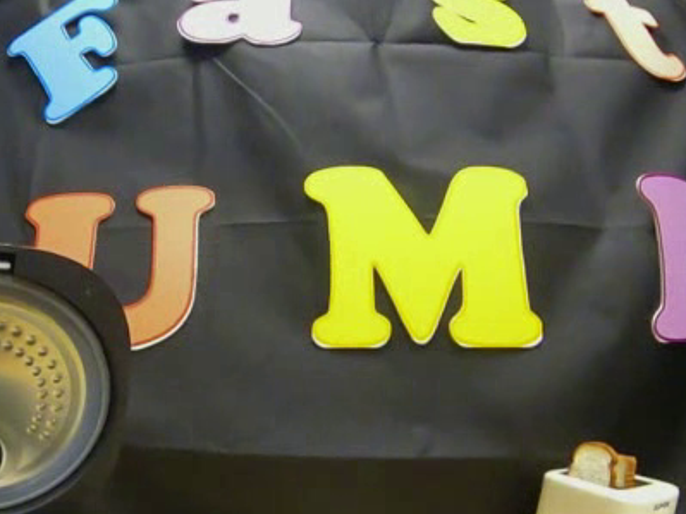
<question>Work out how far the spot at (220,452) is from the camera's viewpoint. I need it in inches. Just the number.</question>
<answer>27.0</answer>
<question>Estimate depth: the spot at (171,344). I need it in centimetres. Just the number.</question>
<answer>73.8</answer>
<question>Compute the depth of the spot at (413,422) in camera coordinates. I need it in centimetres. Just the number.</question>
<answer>72.3</answer>
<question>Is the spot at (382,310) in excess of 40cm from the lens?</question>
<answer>yes</answer>
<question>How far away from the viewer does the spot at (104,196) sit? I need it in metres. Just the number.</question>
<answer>0.817</answer>
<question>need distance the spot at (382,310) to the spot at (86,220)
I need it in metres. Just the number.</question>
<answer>0.483</answer>
